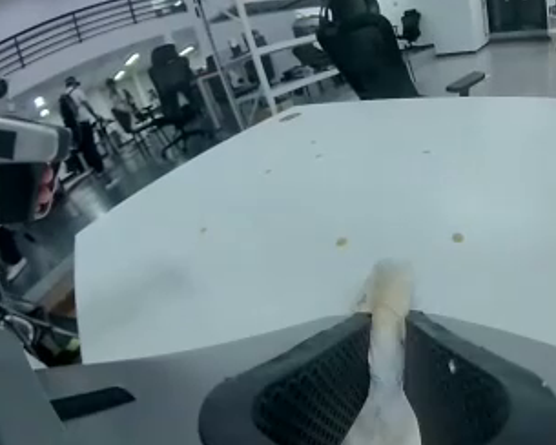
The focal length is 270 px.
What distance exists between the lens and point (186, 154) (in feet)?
10.814

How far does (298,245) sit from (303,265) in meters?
0.027

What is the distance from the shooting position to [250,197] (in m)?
0.351

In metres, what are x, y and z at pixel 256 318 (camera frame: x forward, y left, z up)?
(0.192, 0.016, -0.064)

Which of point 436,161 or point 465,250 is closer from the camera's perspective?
point 465,250

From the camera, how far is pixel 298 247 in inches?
9.17

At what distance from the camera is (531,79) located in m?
2.143

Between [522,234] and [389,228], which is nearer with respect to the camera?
[522,234]

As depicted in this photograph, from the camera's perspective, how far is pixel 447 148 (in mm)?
254

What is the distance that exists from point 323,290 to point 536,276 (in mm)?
133

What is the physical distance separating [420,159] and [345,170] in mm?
88

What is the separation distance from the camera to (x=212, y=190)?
42.4 cm

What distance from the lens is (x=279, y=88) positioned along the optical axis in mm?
2247

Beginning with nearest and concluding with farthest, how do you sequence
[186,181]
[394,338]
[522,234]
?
[394,338], [522,234], [186,181]

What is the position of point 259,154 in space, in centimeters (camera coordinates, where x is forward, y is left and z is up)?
(48.2, 3.4, 11.6)

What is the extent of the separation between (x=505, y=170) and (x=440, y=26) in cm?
628.2

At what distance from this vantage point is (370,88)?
1.008m

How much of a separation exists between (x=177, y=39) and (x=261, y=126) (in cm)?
537.3

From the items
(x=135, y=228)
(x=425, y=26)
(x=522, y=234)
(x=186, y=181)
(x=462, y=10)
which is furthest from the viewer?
(x=425, y=26)

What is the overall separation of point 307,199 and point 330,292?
131 millimetres

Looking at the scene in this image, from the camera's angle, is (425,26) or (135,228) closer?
(135,228)

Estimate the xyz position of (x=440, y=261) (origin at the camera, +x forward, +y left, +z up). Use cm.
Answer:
(15.4, -9.9, -2.8)

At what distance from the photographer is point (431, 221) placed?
184mm
